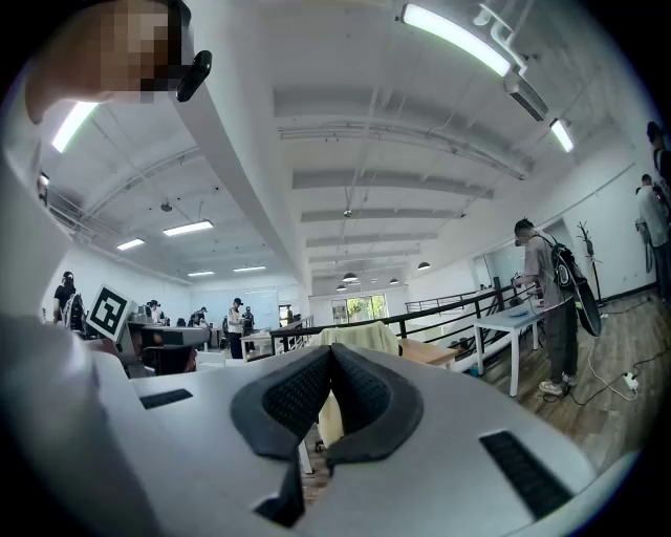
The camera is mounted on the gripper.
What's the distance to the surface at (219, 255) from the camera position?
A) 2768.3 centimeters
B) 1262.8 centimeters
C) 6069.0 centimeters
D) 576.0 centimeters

D) 576.0 centimeters

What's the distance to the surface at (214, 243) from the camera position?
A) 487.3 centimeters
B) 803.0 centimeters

A) 487.3 centimeters

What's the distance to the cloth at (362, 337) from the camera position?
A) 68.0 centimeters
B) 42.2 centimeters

A) 68.0 centimeters

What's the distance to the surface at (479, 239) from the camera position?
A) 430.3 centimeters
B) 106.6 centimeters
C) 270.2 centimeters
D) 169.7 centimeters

A) 430.3 centimeters

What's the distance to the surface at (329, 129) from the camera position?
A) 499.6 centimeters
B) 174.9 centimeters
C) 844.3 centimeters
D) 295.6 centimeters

B) 174.9 centimeters

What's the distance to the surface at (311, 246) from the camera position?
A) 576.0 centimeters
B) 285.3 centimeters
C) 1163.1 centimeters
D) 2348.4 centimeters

A) 576.0 centimeters

